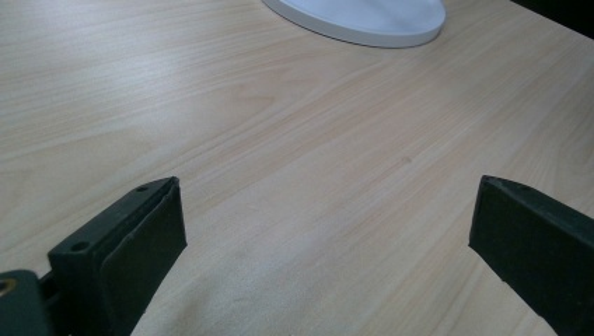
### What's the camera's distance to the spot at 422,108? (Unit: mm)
Approx. 222 millimetres.

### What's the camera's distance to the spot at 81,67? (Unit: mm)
Approx. 185 millimetres.

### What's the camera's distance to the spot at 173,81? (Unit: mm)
Approx. 192 millimetres.

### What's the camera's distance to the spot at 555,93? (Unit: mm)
Approx. 276 millimetres.

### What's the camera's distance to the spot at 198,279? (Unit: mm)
Approx. 122 millimetres.

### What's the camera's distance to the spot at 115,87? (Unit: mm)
Approx. 180 millimetres.

